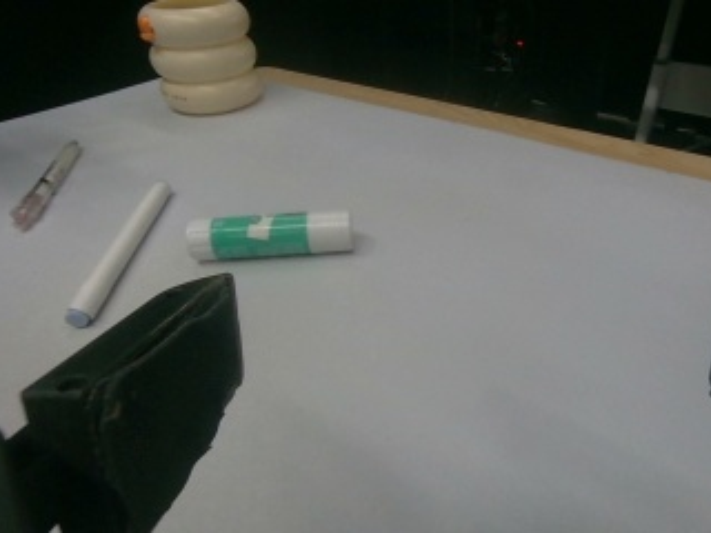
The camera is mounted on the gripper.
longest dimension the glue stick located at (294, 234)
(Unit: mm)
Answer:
94mm
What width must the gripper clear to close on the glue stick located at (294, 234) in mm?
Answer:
24mm
